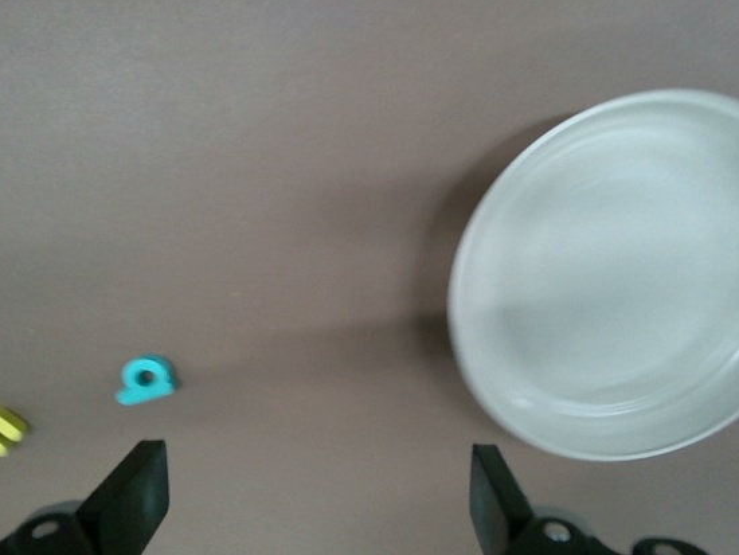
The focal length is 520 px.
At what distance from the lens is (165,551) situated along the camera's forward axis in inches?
13.04

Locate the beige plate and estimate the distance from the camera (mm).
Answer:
(624,278), 287 mm

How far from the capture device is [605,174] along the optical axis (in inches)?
10.59

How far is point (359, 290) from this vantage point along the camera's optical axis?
28.8cm

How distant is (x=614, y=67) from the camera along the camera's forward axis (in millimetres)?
262

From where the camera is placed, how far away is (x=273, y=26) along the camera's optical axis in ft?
0.819

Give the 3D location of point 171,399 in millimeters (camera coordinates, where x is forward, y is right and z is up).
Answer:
(302, -116, -71)

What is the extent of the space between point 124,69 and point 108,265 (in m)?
0.102

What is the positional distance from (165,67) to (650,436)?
333 mm

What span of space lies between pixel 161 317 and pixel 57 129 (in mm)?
111

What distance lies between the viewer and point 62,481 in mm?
314

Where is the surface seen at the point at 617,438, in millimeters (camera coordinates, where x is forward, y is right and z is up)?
(304, 144, -93)

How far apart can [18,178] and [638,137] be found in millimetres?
319

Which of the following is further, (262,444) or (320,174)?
(262,444)

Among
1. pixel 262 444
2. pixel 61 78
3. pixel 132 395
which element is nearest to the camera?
pixel 61 78

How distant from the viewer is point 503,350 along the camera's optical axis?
0.291m

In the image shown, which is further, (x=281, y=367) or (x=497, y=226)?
(x=281, y=367)

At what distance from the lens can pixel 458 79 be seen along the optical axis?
26.0 cm
